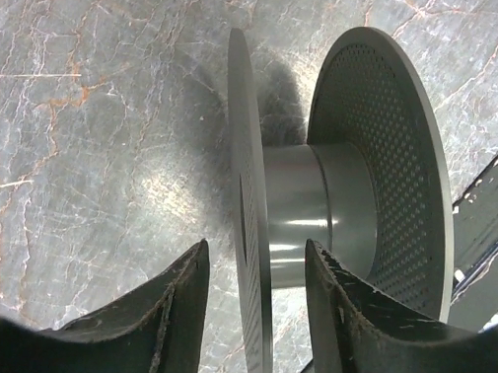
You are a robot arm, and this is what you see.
> What forward advance puts the fingertips level with the perforated spool at x=370, y=102?
7.0 centimeters.
> Compute the lateral displacement of the perforated spool at x=370, y=102 from the center of the fingertips.
5.4 centimeters right.
